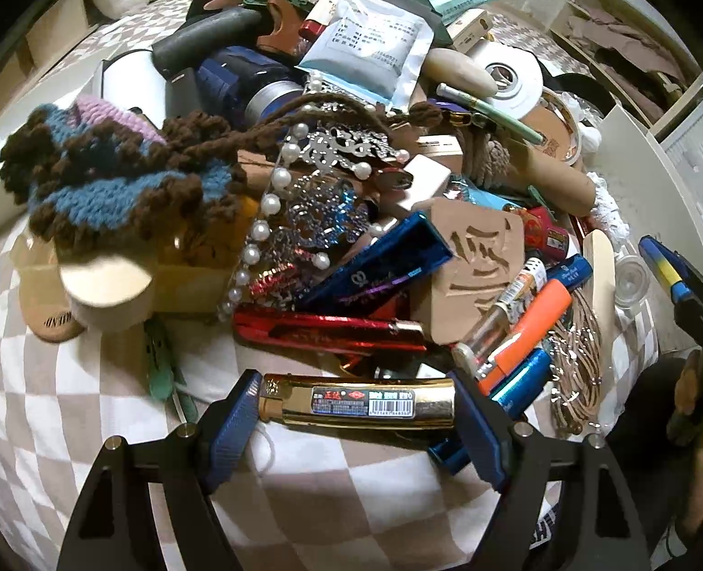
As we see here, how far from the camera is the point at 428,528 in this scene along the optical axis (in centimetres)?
9.2

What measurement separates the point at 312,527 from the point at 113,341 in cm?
12.7

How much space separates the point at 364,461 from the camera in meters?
0.10

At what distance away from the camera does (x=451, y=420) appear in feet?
0.30

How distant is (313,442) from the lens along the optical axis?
102mm

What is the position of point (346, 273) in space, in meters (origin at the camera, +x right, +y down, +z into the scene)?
(-0.002, -0.005, 0.103)

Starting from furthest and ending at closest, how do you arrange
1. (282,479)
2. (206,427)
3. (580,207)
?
(580,207)
(282,479)
(206,427)

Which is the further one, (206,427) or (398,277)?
(398,277)

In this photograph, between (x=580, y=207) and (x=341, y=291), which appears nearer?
(x=341, y=291)

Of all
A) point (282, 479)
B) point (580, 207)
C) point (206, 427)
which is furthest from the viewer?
point (580, 207)

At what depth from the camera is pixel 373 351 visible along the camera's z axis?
0.10 metres

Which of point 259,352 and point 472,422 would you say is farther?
point 259,352

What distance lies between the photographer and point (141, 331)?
0.341ft

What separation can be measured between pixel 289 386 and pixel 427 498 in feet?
0.28

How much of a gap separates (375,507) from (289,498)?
38mm

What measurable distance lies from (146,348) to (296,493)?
3.61 inches

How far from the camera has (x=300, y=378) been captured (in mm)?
105

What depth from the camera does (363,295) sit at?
0.346 feet

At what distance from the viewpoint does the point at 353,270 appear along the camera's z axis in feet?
0.33

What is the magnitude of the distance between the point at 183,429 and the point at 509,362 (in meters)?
0.13

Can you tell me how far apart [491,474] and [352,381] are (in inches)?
2.41

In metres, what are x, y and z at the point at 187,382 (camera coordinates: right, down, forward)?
(-0.072, 0.041, 0.101)

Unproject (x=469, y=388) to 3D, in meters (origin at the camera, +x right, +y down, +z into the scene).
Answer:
(0.043, 0.037, 0.091)
